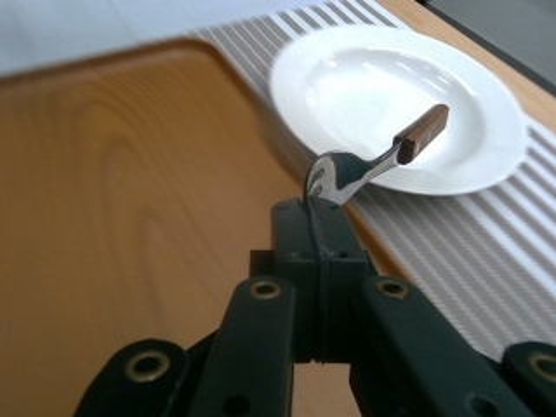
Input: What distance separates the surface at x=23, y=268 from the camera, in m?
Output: That's 0.215 m.
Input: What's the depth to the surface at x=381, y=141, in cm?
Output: 31.3 cm, roughly.
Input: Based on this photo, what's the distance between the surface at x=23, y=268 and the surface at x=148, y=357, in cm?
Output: Best guess: 20.3 cm.
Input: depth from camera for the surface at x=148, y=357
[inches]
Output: 2.3 in.
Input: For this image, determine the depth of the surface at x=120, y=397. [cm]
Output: The camera is 5.1 cm from the surface at x=120, y=397.
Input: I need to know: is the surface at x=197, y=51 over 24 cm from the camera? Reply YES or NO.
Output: YES
